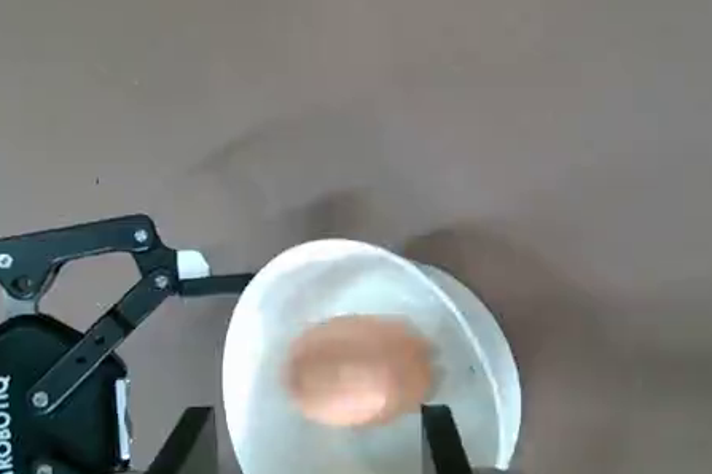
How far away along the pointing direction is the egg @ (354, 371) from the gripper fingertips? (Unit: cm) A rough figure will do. approx. 6 cm
